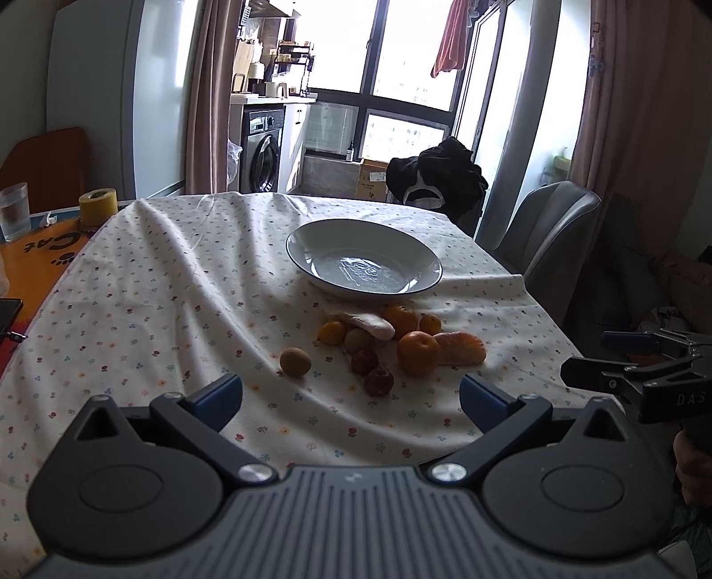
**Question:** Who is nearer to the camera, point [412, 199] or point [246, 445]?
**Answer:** point [246, 445]

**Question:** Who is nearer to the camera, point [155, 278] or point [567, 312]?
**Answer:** point [155, 278]

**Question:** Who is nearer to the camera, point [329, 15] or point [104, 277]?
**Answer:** point [104, 277]

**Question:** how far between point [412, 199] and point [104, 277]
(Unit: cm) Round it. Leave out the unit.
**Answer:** 128

